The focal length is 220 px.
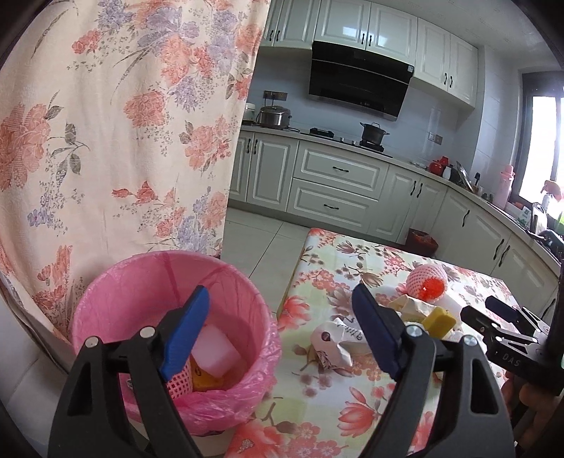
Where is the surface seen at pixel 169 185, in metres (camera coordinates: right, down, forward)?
(-0.228, -0.095, 0.399)

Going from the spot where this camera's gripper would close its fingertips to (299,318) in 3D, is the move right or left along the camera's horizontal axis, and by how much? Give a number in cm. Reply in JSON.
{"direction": "right", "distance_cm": 2.9}

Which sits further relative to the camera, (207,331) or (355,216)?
(355,216)

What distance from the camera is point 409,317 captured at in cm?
30.0

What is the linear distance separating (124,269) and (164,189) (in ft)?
0.639

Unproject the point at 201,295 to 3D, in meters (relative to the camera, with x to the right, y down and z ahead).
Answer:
(-0.041, 0.033, 0.104)

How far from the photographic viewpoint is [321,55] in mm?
1425

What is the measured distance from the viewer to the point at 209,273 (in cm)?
29.7

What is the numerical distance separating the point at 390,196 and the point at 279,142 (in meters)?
1.013

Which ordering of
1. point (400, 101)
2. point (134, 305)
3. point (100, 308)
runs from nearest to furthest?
1. point (100, 308)
2. point (134, 305)
3. point (400, 101)

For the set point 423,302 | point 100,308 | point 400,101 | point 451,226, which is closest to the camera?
point 100,308

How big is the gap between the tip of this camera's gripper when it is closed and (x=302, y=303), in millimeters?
237

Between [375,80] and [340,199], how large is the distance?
3.863ft

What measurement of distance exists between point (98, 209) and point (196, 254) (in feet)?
0.611

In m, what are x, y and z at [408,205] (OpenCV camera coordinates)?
(1.072, -0.218, 1.593)

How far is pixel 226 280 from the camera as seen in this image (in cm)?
29.2

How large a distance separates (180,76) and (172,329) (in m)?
0.447

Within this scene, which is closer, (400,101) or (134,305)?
(134,305)

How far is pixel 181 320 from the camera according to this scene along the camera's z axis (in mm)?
81

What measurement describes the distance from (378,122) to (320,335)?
2.182 m

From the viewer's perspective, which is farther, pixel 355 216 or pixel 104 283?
pixel 355 216

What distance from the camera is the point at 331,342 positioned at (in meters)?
0.241

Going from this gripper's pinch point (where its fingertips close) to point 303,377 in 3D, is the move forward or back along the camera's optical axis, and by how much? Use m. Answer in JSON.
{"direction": "forward", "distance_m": 0.102}

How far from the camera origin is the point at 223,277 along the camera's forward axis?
293 mm

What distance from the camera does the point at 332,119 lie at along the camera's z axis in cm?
192.7

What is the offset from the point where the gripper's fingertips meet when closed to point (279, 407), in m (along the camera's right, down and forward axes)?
(-0.001, 0.169, 0.061)

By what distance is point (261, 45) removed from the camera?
146.8 centimetres
